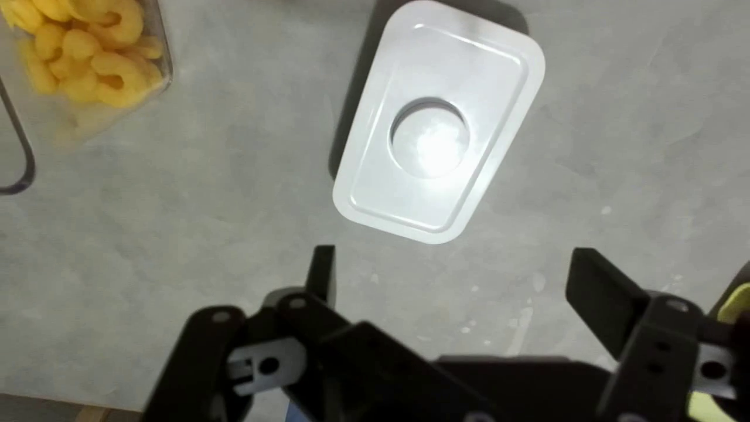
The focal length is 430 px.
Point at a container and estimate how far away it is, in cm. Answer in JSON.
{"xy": [457, 71], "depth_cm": 29.9}
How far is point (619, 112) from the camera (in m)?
0.318
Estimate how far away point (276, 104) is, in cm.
31.9
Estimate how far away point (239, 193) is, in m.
0.360
